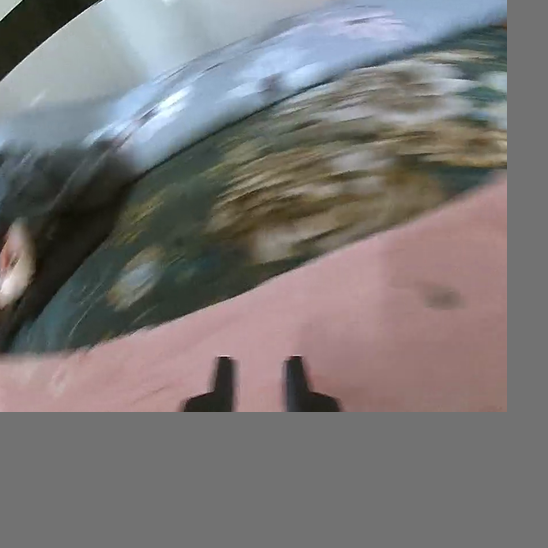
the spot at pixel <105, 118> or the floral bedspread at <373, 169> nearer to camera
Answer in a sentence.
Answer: Between the spot at pixel <105, 118> and the floral bedspread at <373, 169>, the lens is nearest to the floral bedspread at <373, 169>.
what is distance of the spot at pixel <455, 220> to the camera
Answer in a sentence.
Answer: From the look of it, the spot at pixel <455, 220> is 20.1 cm from the camera.
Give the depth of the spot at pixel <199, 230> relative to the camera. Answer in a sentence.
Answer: The spot at pixel <199, 230> sits 33.7 cm from the camera.
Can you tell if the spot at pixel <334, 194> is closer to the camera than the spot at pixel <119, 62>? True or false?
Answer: True
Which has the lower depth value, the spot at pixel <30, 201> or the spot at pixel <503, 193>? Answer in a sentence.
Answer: The nearer to the camera, of the spot at pixel <30, 201> and the spot at pixel <503, 193>, is the spot at pixel <503, 193>.
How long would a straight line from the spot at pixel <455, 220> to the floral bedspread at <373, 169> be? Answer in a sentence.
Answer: Measured point to point, the spot at pixel <455, 220> and the floral bedspread at <373, 169> are 10.0 cm apart.
